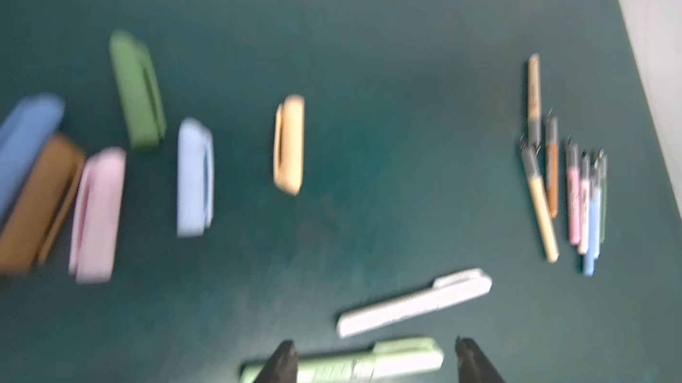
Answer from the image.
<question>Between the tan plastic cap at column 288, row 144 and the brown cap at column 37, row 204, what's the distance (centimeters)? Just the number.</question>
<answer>12.3</answer>
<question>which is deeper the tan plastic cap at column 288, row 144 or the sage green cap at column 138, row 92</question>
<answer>tan plastic cap</answer>
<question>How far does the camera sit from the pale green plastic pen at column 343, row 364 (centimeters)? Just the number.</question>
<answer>20.2</answer>
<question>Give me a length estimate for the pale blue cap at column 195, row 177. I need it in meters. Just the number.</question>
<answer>0.065</answer>
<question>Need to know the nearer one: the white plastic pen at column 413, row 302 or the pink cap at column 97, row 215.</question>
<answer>pink cap</answer>
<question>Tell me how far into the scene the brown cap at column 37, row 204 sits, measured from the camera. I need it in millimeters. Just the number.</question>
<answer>149</answer>
